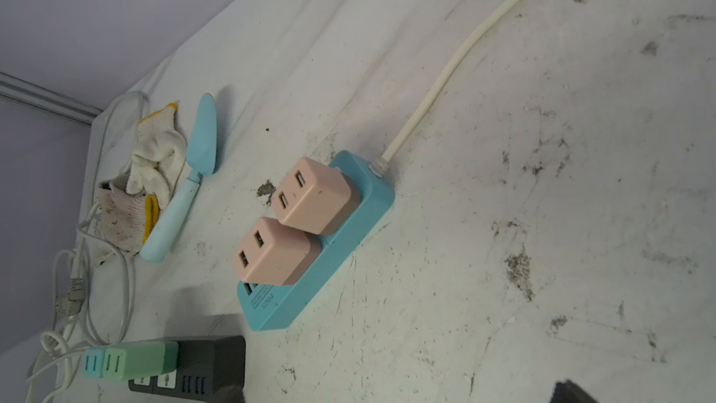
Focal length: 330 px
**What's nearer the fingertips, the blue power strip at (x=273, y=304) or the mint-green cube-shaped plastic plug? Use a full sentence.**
The jaws are nearer to one of the blue power strip at (x=273, y=304) and the mint-green cube-shaped plastic plug, namely the blue power strip.

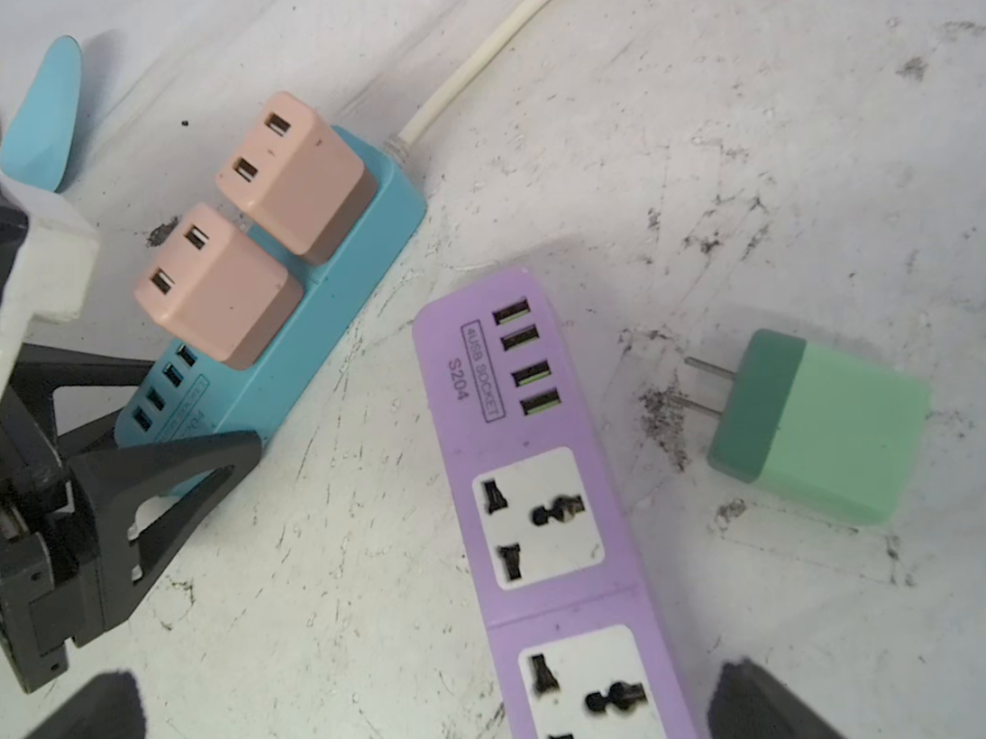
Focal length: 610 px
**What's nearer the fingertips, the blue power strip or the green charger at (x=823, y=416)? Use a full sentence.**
The jaws are nearer to one of the blue power strip and the green charger at (x=823, y=416), namely the green charger.

